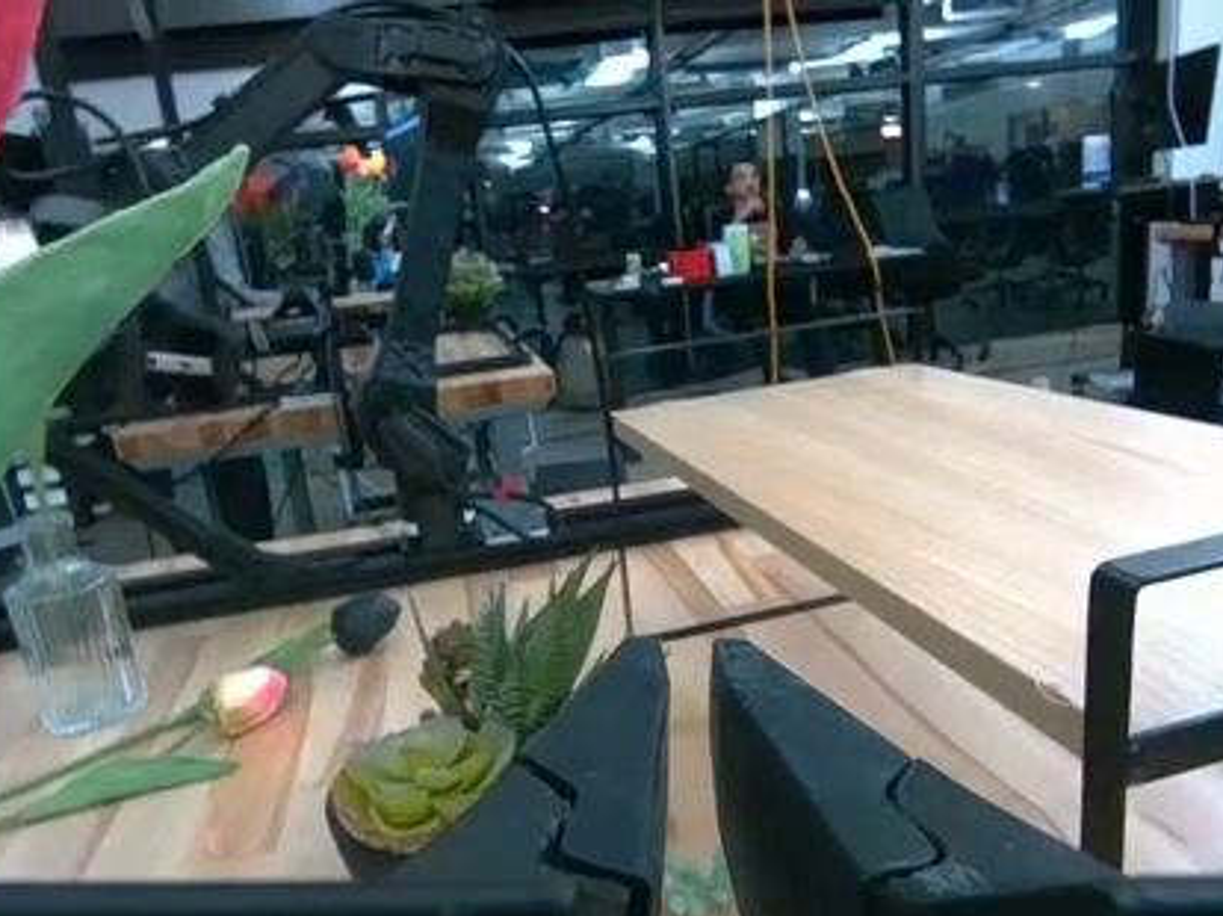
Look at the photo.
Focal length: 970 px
Operator: How far is the vase @ (66, 607) from where the picture was taken (m)? Leave out the unit.
Robot: 0.559
Operator: Determine the length of the vase @ (66, 607). [m] Leave out the unit.
Robot: 0.132
